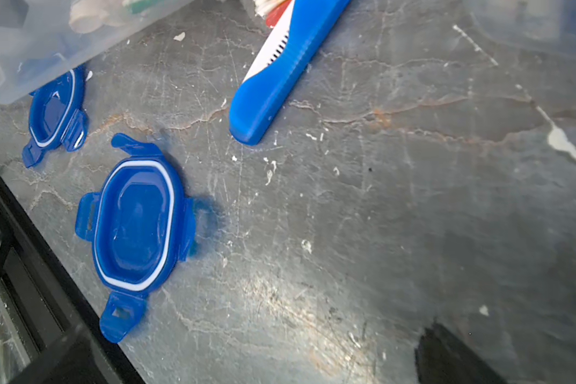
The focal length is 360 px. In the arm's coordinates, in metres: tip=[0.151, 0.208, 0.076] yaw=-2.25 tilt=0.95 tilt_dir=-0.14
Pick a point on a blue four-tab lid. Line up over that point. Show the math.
Blue four-tab lid: at (136, 221)
Where the gripper would land: (357, 315)
Gap right in the picture ≈ -0.147 m
Gap up in the picture ≈ 0.042 m
Picture right, in the arm's axes = (cos(yaw), sin(yaw)) = (cos(-2.25), sin(-2.25)) = (-0.628, -0.778)
Picture up, in the arm's axes = (-sin(yaw), cos(yaw)) = (0.778, -0.628)
Move = gap right * picture right + gap up * picture up = -0.147 * (-0.628, -0.778) + 0.042 * (0.778, -0.628) = (0.125, 0.088) m
New position = tip + move = (0.151, 0.208) + (0.125, 0.088) = (0.276, 0.296) m
Distance to move = sqrt(0.125^2 + 0.088^2) = 0.153 m
Lined up before the move (within 0.02 m)? 0.153 >= 0.02, so no
